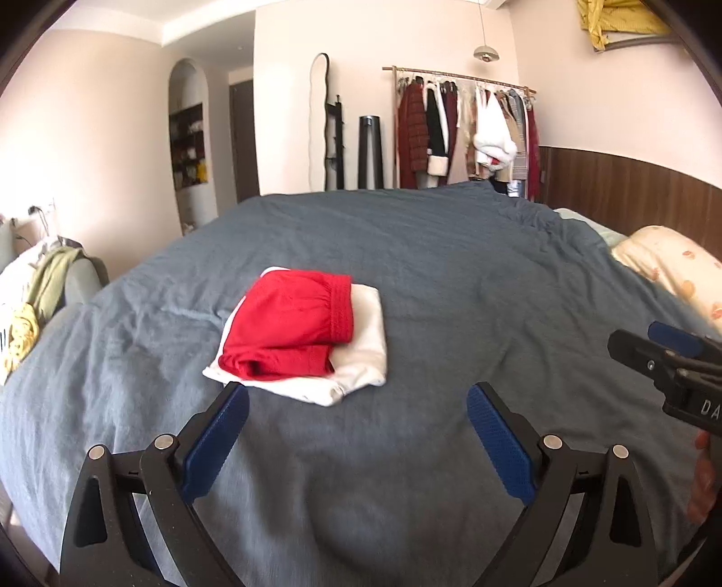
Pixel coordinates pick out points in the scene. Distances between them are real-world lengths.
The point at (484, 234) is how far from the point at (304, 163)? Just about 5.1 ft.
farther from camera: the point at (398, 117) or the point at (484, 234)? It would be the point at (398, 117).
Is the point at (465, 155) at a shallower depth than the point at (350, 165)? (Y/N) Y.
Say which is more distant from the camera: the point at (245, 454) or the point at (304, 163). The point at (304, 163), it's more distant.
